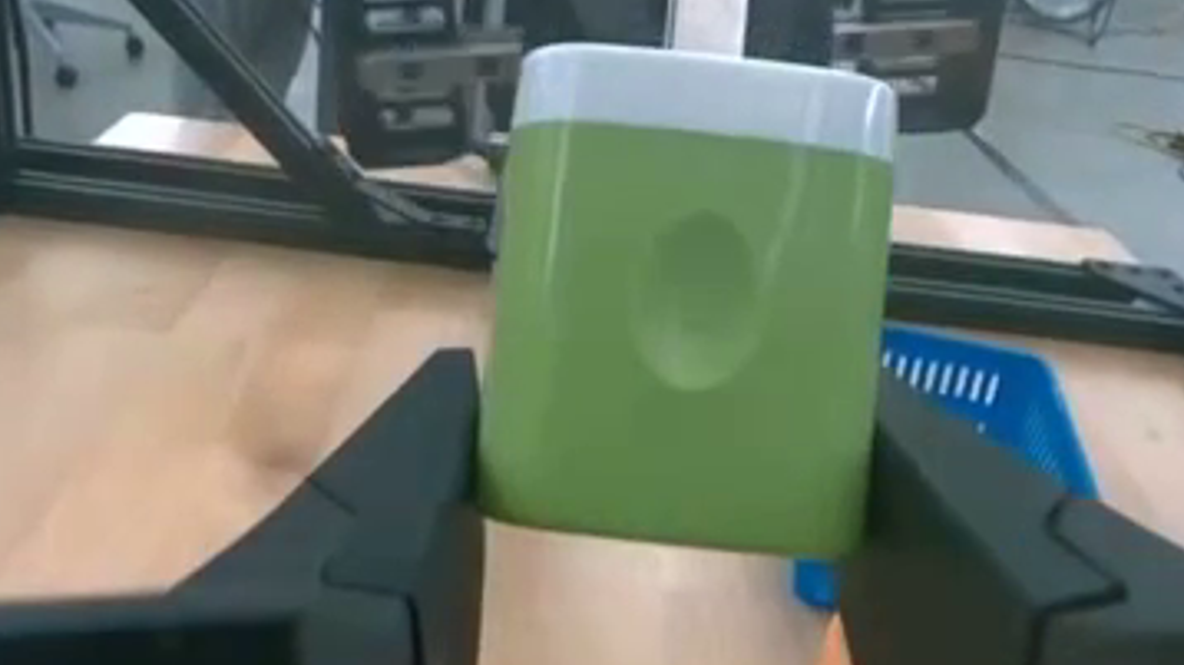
A gripper closing on the green-and-white plug block needs an opening of about 29 millimeters.
From the look of it, the green-and-white plug block is 80 millimeters from the camera.
